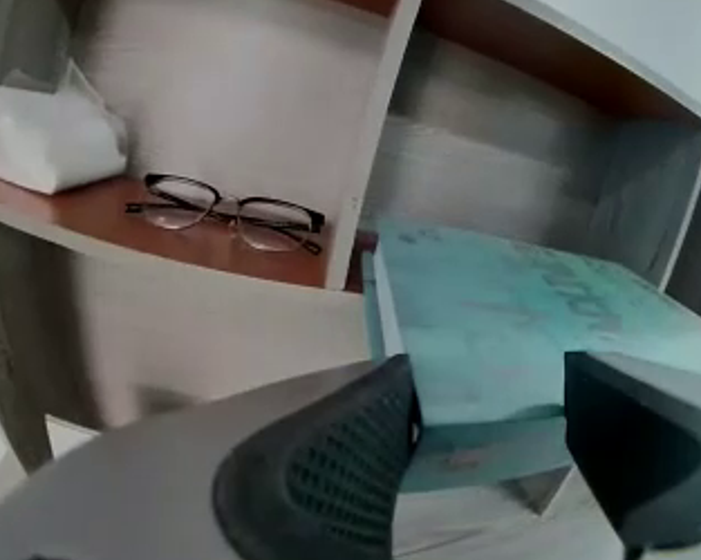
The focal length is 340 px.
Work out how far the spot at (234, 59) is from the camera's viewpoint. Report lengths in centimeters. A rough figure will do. Around 27 centimeters.
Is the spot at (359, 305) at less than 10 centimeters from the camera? No.
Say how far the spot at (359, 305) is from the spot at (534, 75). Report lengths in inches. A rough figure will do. Around 11 inches.
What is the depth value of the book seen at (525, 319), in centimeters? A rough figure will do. Around 12 centimeters.
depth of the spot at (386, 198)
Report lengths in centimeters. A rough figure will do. Around 33 centimeters.
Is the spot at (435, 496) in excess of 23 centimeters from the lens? Yes.
